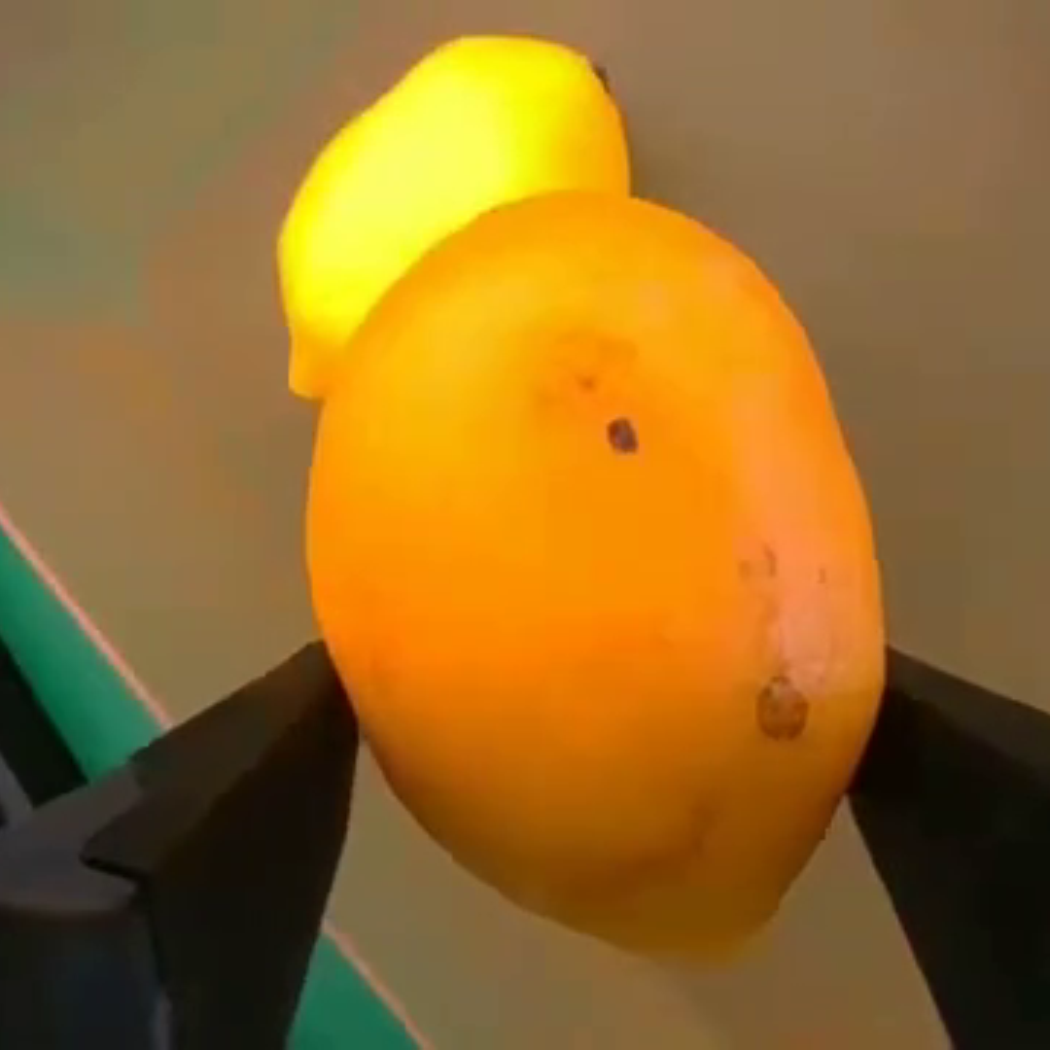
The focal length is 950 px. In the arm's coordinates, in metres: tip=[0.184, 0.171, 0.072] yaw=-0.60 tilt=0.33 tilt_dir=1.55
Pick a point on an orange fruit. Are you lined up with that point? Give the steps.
Orange fruit: at (593, 543)
Going straight down, the gripper lands at: (594, 699)
Offset right in the image ~ 0.002 m
Offset up in the image ~ 0.020 m
Image right, in the arm's axes = (cos(yaw), sin(yaw)) = (cos(-0.60), sin(-0.60)) = (0.825, -0.565)
Image up, in the arm's axes = (-sin(yaw), cos(yaw)) = (0.565, 0.825)
Move = offset right * image right + offset up * image up = 0.002 * (0.825, -0.565) + 0.020 * (0.565, 0.825) = (0.013, 0.015) m
Target = tip + move = (0.184, 0.171) + (0.013, 0.015) = (0.197, 0.186) m
Length of the move = sqrt(0.013**2 + 0.015**2) = 0.01985 m
Lined up (within 0.02 m)? 0.01985 < 0.02, so yes
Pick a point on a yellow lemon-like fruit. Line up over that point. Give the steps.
Yellow lemon-like fruit: at (488, 129)
Going straight down, the gripper lands at: (594, 699)
Offset right in the image ~ -0.019 m
Offset up in the image ~ 0.075 m
Image right, in the arm's axes = (cos(yaw), sin(yaw)) = (cos(-0.60), sin(-0.60)) = (0.825, -0.565)
Image up, in the arm's axes = (-sin(yaw), cos(yaw)) = (0.565, 0.825)
Move = offset right * image right + offset up * image up = -0.019 * (0.825, -0.565) + 0.075 * (0.565, 0.825) = (0.027, 0.073) m
Target = tip + move = (0.184, 0.171) + (0.027, 0.073) = (0.211, 0.244) m
Length of the move = sqrt(0.027**2 + 0.073**2) = 0.078 m
Lined up to begin with (within 0.02 m)? 0.078 >= 0.02, so no
